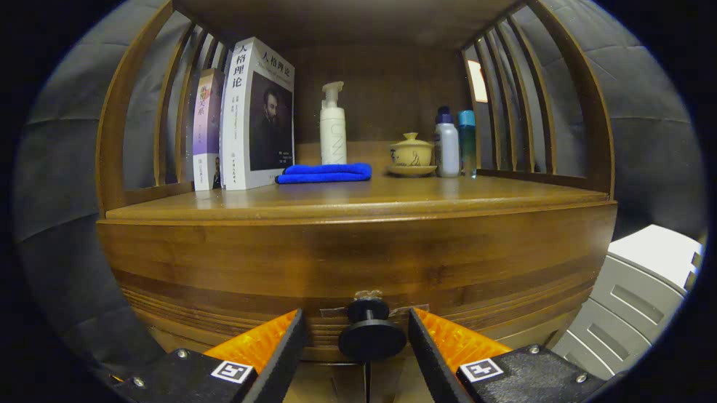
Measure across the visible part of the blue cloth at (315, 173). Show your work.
Physical size ≈ 13.7 cm
Opposite edges: (280, 175), (370, 171)
Apparent size = √((370 - 280)² + (175 - 171)²) = 90 px
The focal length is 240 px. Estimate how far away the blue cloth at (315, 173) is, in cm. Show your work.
Depth = focal length · physical size / apparent size = 240 · 13.7 / 90 = 36.5 cm
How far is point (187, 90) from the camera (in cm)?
25.7
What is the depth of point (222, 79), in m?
0.303
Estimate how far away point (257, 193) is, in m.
0.222
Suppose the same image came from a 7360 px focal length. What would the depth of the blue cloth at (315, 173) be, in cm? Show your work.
Depth = focal length · physical size / apparent size = 7360 · 13.7 / 90 = 1120.4 cm
